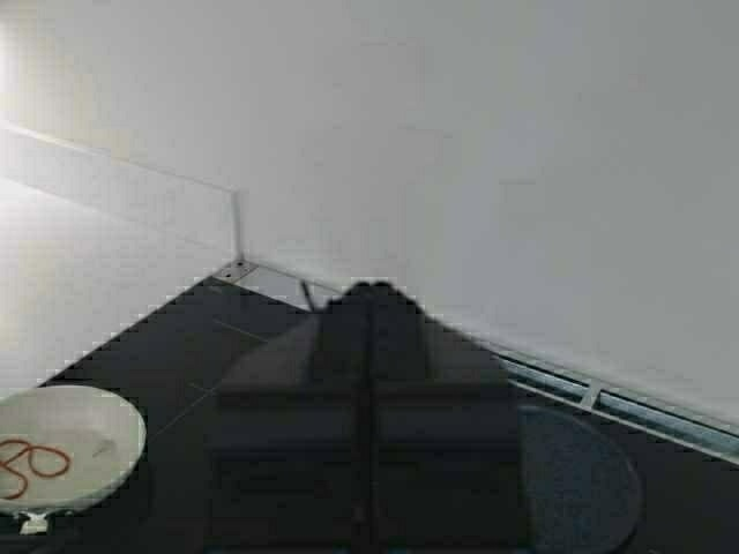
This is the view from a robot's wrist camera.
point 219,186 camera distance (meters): 1.021
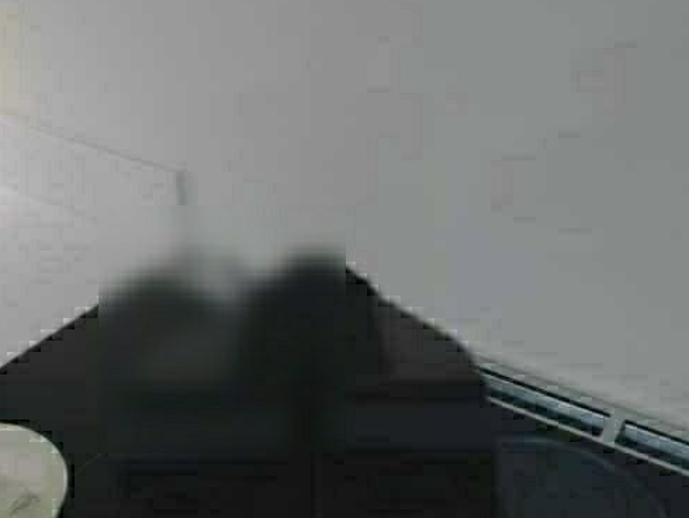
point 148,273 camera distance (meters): 1.042
